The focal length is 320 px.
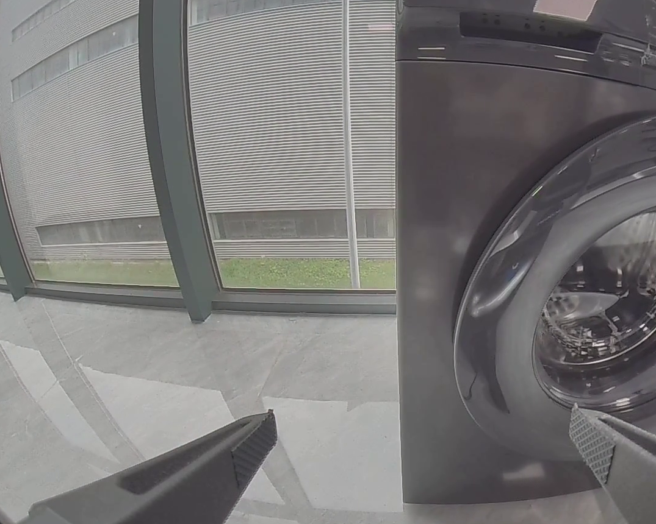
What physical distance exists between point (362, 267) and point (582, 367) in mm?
846

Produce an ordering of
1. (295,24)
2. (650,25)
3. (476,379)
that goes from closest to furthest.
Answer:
1. (650,25)
2. (476,379)
3. (295,24)

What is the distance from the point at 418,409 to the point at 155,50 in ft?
3.860

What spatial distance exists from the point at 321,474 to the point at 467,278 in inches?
22.60

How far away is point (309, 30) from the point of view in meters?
0.851

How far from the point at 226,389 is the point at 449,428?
0.695 m

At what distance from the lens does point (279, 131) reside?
101.2cm

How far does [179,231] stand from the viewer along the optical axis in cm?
110.2

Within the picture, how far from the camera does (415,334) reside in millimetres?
325

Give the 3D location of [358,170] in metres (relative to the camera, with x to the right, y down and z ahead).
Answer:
(0.091, -0.296, 1.004)

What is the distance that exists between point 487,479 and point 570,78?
22.96 inches

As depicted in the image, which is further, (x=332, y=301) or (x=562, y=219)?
(x=332, y=301)

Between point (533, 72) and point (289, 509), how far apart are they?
0.781 metres

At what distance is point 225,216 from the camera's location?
119.6 centimetres

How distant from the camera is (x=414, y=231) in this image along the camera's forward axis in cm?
27.9

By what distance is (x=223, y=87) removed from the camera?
3.253ft

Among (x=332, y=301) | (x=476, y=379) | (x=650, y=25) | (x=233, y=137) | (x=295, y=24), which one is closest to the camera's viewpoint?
(x=650, y=25)

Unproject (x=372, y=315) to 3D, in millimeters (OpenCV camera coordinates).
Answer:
(158, 196, 1147)

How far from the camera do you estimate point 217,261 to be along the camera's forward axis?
1292 millimetres

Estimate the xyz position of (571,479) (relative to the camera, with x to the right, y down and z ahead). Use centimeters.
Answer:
(41.3, 41.1, 39.2)

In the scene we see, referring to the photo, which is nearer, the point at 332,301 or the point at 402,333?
the point at 402,333

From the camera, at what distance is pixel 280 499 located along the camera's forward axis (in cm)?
57.5

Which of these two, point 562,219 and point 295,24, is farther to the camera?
point 295,24
